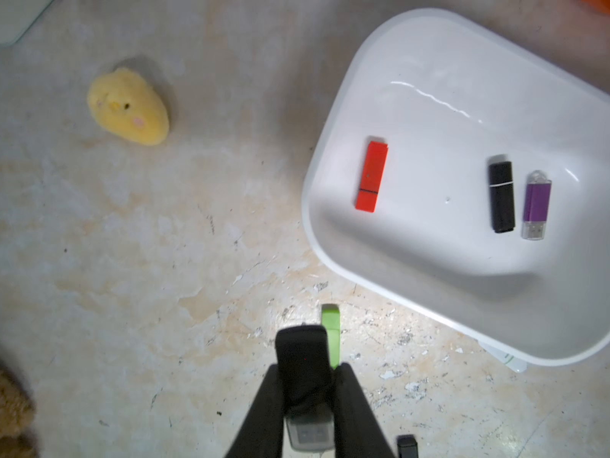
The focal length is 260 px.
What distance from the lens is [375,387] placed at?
0.260 meters

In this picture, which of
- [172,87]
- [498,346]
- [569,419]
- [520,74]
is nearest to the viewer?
[520,74]

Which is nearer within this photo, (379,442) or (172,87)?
(379,442)

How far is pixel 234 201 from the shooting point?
24.0 cm

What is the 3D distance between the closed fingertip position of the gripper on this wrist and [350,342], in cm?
17.4

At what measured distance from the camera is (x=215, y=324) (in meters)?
0.262

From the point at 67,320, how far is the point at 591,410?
543 mm

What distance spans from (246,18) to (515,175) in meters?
0.262

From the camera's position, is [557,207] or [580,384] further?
[580,384]

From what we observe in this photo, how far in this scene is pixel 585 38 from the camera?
0.197 meters

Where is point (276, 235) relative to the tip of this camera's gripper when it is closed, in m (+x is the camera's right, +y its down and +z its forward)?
(-0.032, -0.045, 0.147)

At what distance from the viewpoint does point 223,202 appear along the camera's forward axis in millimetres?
241

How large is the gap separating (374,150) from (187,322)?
236mm

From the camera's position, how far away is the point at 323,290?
0.248 meters

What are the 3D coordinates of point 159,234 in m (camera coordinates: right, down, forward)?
(-0.137, 0.005, 0.250)

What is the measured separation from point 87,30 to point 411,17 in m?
0.262

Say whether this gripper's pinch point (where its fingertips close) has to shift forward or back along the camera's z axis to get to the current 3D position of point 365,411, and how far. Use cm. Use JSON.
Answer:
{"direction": "back", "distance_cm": 2.6}

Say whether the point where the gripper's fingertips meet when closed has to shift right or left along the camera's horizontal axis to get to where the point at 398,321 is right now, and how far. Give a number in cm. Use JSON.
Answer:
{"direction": "right", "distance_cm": 8.7}

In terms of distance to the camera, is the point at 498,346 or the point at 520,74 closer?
the point at 520,74

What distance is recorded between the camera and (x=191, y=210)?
0.244 metres

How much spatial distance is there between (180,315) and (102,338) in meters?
0.086

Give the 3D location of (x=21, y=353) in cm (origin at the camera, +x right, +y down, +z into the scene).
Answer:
(-29.4, 12.1, 28.2)

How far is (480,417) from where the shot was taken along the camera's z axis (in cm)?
25.8

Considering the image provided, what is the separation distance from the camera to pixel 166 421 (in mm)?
284

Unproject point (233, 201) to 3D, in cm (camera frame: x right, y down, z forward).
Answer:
(-6.5, -2.3, 24.0)

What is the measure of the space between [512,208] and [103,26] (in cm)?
37.7

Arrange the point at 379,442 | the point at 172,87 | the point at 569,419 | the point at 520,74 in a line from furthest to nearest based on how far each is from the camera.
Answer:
1. the point at 569,419
2. the point at 172,87
3. the point at 520,74
4. the point at 379,442
